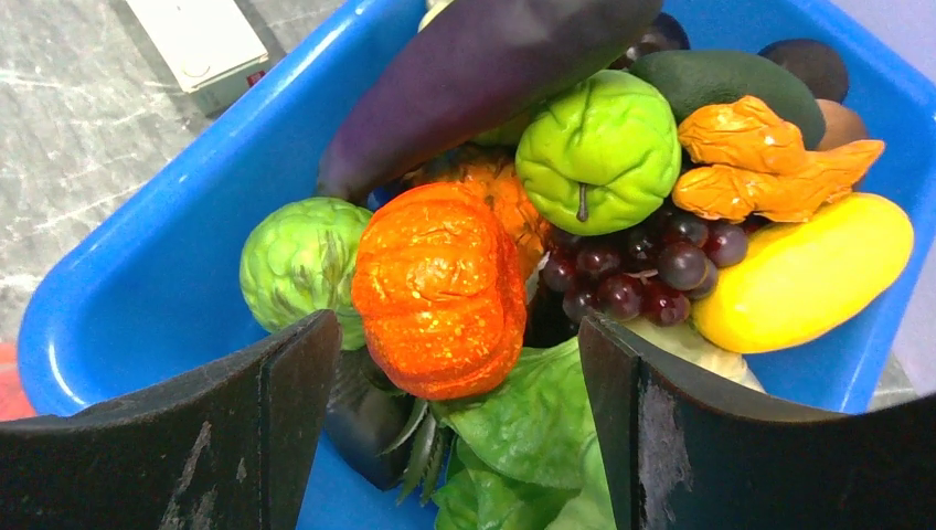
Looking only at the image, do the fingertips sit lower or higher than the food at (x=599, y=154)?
lower
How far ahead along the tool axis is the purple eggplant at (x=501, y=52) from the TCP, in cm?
8.2
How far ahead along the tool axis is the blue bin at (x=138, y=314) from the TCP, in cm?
2.7
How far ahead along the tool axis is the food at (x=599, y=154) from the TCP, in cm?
6.7
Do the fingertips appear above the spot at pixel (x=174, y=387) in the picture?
yes
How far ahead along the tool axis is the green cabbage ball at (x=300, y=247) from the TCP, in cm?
4.5
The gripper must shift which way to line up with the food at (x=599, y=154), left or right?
right
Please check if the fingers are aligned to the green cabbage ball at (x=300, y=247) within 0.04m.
no
